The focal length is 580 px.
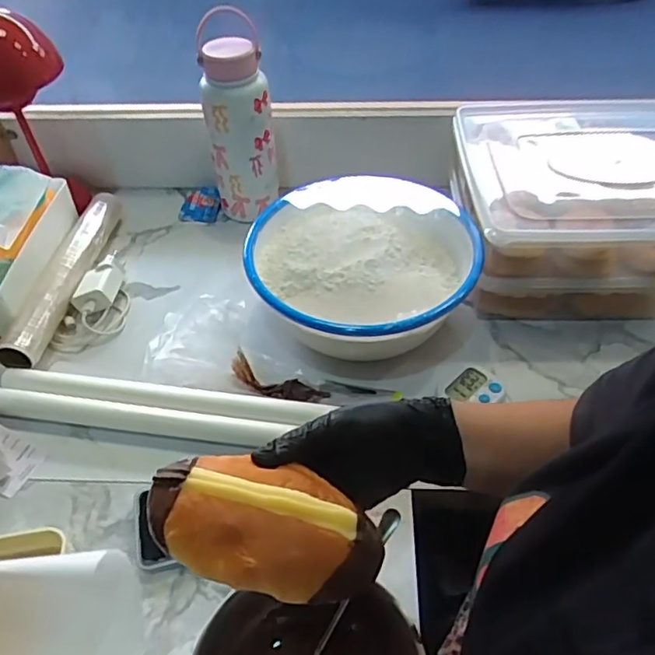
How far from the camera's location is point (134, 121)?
0.811 metres

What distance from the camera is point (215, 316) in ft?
2.112

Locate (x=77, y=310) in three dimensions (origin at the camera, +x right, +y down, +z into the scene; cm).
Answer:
(-30.2, -2.0, 69.7)

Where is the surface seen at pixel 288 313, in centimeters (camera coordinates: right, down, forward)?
(-3.8, -1.4, 57.5)

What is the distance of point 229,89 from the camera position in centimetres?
68.8

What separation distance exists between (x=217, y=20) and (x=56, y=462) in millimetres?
526

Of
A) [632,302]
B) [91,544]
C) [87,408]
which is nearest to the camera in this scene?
[91,544]

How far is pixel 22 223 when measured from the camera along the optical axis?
69.7cm

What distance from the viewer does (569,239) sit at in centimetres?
58.8

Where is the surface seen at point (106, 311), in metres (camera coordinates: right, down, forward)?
(-0.268, -0.019, 0.701)

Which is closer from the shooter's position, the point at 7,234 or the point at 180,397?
the point at 180,397

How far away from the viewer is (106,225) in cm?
77.9

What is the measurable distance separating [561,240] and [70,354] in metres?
0.557

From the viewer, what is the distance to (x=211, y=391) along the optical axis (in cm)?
59.9

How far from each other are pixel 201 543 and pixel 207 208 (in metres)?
0.617

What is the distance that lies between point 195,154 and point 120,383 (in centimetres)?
39.1

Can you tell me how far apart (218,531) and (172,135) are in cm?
65.9

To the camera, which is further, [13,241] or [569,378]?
[13,241]

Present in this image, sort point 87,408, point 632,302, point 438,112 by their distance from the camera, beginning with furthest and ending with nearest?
point 438,112
point 632,302
point 87,408

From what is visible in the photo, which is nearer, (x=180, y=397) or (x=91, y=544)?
(x=91, y=544)

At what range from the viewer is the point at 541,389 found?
0.614 metres

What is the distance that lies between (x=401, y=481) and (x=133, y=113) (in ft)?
2.186

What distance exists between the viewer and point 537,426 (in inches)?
16.32
